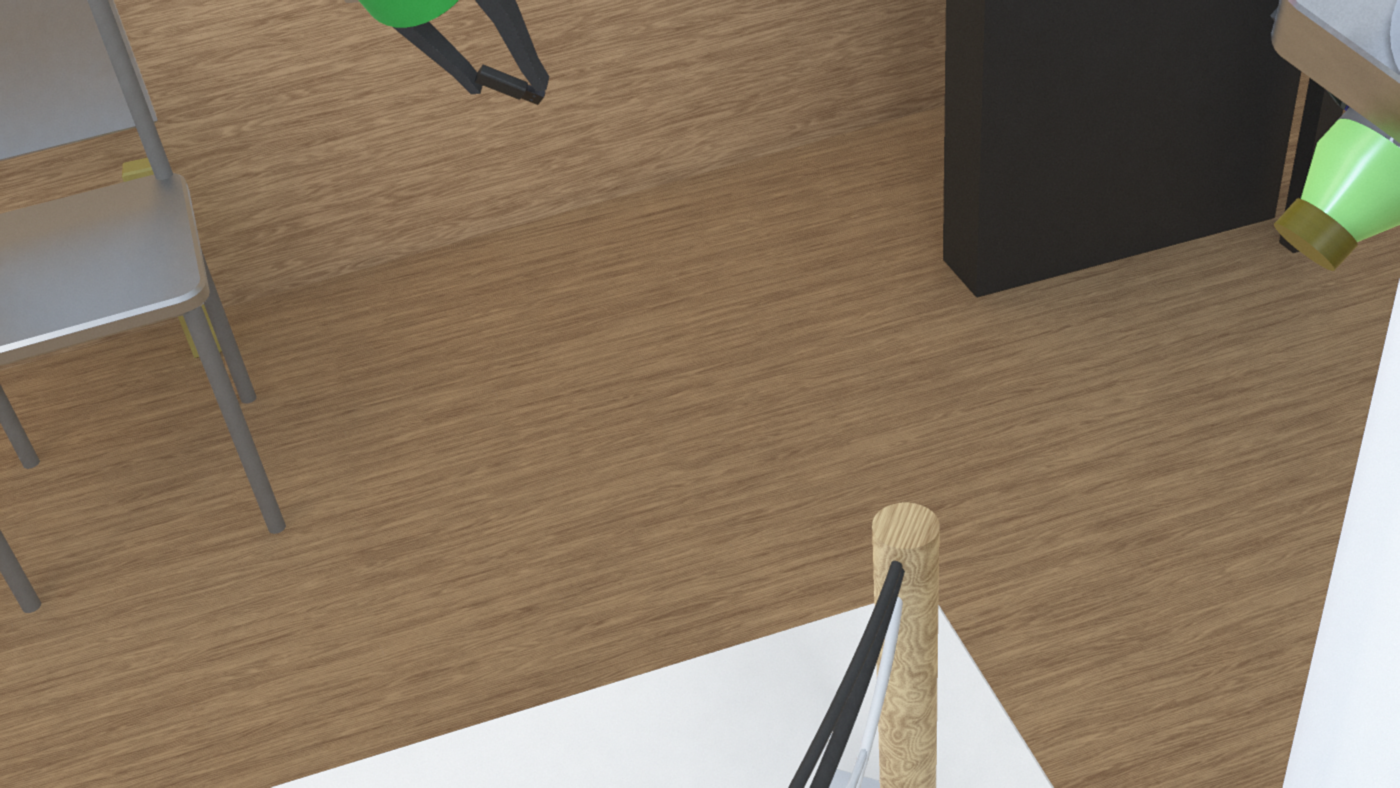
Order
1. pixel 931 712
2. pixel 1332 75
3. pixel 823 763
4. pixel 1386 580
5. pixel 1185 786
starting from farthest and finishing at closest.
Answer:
pixel 1185 786
pixel 931 712
pixel 823 763
pixel 1332 75
pixel 1386 580

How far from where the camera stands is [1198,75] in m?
2.400

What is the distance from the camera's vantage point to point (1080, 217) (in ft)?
8.209

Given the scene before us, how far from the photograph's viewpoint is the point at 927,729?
0.669 m

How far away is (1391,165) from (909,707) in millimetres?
314

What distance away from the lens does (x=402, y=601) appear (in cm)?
207.0

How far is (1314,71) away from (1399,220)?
0.110 meters

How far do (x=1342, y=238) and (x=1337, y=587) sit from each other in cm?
31.0

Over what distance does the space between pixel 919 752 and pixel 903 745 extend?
0.033ft

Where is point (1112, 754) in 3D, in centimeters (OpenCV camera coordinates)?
(51.7, 45.2, 173.5)

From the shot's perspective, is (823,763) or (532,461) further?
(532,461)

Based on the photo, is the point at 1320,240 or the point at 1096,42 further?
the point at 1096,42

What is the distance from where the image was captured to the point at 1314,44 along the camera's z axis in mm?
444

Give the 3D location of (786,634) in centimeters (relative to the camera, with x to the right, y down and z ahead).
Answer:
(5.5, 15.3, 87.9)

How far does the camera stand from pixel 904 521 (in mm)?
604

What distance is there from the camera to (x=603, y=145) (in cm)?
288.5

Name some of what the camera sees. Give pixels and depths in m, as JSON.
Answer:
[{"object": "plug", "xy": [508, 85], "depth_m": 0.846}]

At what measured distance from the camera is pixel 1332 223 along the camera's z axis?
1.790 ft
